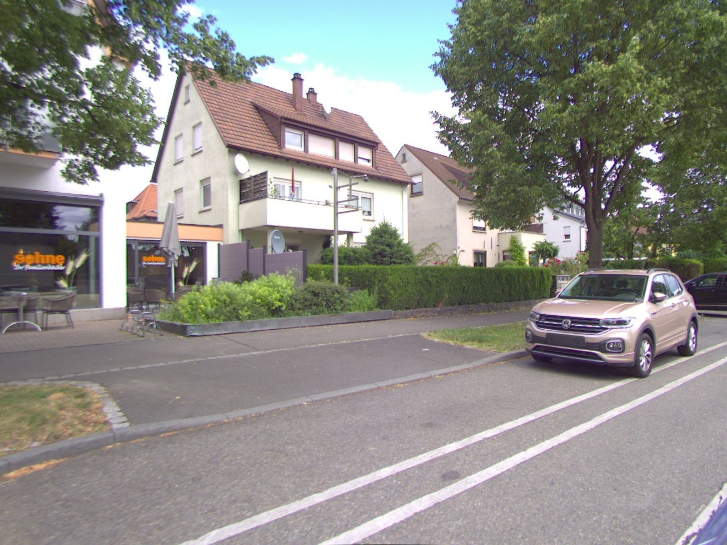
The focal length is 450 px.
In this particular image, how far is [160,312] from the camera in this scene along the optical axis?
10806 mm

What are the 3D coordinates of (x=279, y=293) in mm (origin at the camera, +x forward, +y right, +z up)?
(10584, -1948, -471)

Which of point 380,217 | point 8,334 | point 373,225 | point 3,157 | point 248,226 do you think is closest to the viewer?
point 8,334

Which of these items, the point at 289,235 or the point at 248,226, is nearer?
the point at 248,226

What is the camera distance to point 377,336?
29.9ft

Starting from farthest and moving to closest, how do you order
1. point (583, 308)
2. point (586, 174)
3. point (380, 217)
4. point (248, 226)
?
1. point (380, 217)
2. point (248, 226)
3. point (586, 174)
4. point (583, 308)

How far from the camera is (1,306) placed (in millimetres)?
10436

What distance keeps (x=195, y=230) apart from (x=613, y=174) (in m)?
16.1

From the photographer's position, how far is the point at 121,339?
28.5 ft

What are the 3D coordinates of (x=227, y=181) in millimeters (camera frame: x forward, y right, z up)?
(19939, -5908, 3796)

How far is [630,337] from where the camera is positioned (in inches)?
240

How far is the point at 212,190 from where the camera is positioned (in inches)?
826

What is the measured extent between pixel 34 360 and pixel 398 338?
19.3 ft

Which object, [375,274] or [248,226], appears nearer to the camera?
[375,274]

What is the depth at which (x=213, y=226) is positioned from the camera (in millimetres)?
19999

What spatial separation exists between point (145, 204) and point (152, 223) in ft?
95.0

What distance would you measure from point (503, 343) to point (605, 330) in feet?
8.59

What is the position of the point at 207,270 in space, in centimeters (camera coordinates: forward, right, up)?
(1983, -671, 9)

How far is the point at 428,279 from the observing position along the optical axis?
44.0ft

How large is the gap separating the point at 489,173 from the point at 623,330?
637 cm

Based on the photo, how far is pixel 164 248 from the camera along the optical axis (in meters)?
15.8

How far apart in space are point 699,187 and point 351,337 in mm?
23339

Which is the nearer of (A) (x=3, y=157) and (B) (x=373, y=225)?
(A) (x=3, y=157)
